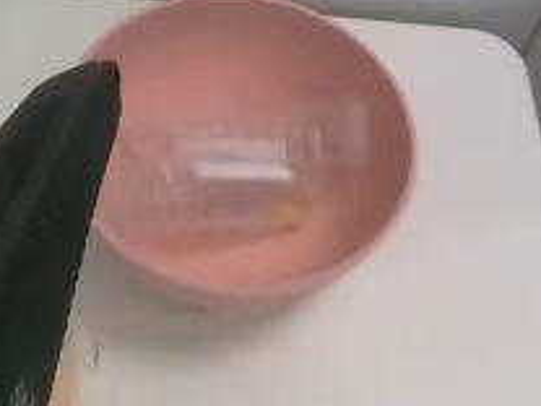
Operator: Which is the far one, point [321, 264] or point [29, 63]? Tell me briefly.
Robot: Comparing how far point [321, 264] and point [29, 63] are from the camera, the farther is point [29, 63].
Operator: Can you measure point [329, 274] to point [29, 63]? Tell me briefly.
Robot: From point [329, 274] to point [29, 63] it is 21.5 cm.
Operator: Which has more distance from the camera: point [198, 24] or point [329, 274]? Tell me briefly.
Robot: Given point [329, 274] and point [198, 24], the farther one from the lens is point [198, 24].
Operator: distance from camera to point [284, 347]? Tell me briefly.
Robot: In camera coordinates, point [284, 347] has a depth of 38.5 cm.
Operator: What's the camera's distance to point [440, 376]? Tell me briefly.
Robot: The estimated depth of point [440, 376] from the camera is 38.7 cm.
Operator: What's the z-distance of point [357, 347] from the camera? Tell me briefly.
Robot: The z-distance from the camera to point [357, 347] is 38.9 cm.
